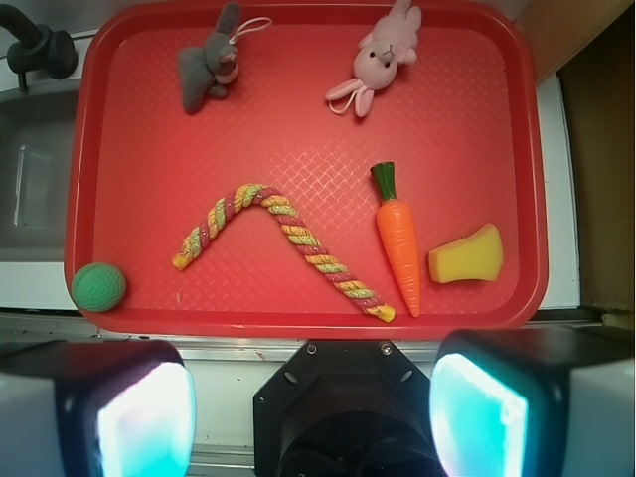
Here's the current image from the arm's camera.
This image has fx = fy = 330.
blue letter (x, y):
No blue letter in view.
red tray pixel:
column 298, row 119
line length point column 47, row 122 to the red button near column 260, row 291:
Can't see any red button.
